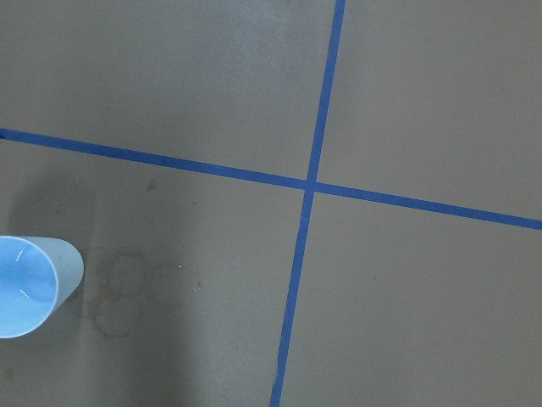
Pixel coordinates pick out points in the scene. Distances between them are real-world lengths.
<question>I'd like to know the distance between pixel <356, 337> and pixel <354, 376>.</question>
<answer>Estimated: 40 millimeters.</answer>
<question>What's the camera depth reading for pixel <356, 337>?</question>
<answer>It's about 406 millimeters away.</answer>
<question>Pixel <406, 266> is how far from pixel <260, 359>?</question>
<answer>About 179 millimeters, straight-line.</answer>
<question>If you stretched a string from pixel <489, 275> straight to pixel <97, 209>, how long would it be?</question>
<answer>They're about 411 millimeters apart.</answer>
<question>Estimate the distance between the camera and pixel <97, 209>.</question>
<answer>Maybe 377 millimeters.</answer>
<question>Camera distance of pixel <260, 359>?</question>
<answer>Roughly 395 millimeters.</answer>
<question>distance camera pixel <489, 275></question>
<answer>420 millimeters or so.</answer>
